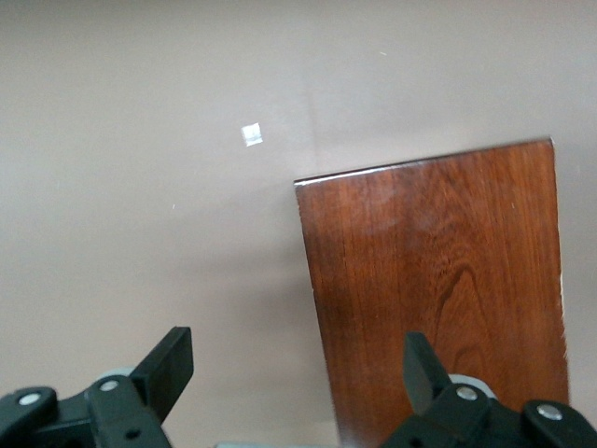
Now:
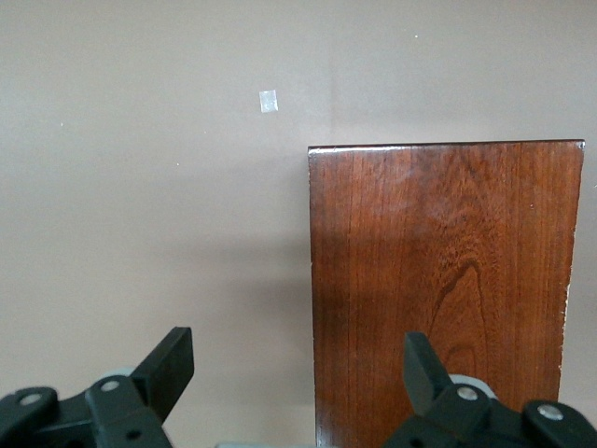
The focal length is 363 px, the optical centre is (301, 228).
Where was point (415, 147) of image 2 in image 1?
[395, 167]
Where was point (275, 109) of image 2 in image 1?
[259, 141]
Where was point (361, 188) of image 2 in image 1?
[349, 212]
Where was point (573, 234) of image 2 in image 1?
[557, 227]
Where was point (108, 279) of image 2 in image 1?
[121, 325]
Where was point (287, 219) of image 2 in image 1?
[286, 244]
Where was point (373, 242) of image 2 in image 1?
[368, 261]
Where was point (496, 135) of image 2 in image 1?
[474, 135]
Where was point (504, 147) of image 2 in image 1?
[478, 155]
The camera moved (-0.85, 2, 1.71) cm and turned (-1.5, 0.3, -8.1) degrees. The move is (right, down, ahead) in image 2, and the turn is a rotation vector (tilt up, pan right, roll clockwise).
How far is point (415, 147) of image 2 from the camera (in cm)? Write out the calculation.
Same point in image 1: (395, 167)
Lens distortion: small
Without the rotation = (395, 167) rotated by (1.5, -0.3, 8.1) degrees = (402, 171)
Parallax in y = 171 - 147 = 24 px
Pixels from centre = 171 - 228 = -57 px
Depth = (focal length * move down - pixels from centre * move ahead) / parallax = (363 * 2 - (-57) * 1.71) / 24 = (726 - (-97.47)) / 24 = 823.47 / 24 = 34.3 cm
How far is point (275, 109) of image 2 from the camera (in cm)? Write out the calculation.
Same point in image 1: (259, 141)
Lens distortion: small
Without the rotation = (259, 141) rotated by (1.5, -0.3, 8.1) degrees = (270, 126)
Parallax in y = 126 - 109 = 17 px
Pixels from centre = 126 - 228 = -102 px
Depth = (focal length * move down - pixels from centre * move ahead) / parallax = (363 * 2 - (-102) * 1.71) / 17 = (726 - (-174.42)) / 17 = 900.42 / 17 = 53.0 cm
